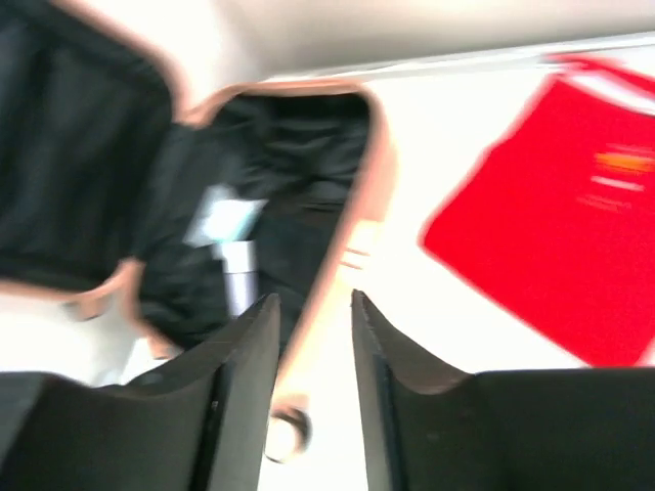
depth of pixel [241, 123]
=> 68 cm
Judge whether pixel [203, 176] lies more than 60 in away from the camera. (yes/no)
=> no
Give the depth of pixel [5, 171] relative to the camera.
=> 54 cm
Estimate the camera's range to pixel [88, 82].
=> 58 cm
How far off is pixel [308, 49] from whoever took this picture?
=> 70 cm
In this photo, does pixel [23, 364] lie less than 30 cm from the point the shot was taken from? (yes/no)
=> no
